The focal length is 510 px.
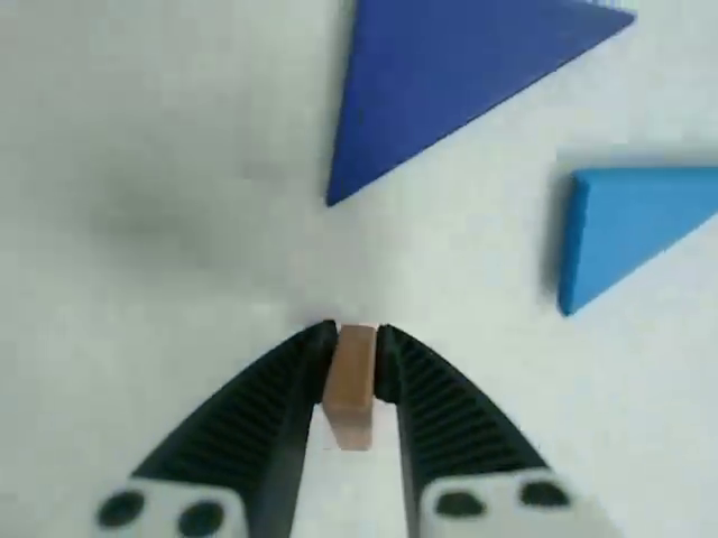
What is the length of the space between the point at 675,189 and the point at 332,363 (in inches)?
3.48

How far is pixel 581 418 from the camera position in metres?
0.151

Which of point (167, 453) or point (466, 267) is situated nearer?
point (167, 453)

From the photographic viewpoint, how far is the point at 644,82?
111 millimetres

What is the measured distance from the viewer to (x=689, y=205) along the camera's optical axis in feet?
0.387

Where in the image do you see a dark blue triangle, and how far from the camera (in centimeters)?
(449, 79), 11.0 centimeters

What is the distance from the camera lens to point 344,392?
0.370 feet

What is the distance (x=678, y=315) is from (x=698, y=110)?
54mm

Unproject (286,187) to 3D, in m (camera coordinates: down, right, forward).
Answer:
(-0.018, -0.016, 0.125)

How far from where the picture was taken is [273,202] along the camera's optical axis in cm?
12.6

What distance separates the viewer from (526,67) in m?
0.108

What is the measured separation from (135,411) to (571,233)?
5.48 inches

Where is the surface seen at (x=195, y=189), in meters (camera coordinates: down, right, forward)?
(-0.018, -0.039, 0.126)

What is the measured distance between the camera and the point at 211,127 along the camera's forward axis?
0.119 metres

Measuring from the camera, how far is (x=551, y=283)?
0.435 feet

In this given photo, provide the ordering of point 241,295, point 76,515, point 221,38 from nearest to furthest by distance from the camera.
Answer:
point 76,515, point 221,38, point 241,295

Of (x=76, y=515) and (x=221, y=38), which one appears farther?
(x=221, y=38)

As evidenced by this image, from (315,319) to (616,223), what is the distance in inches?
3.11
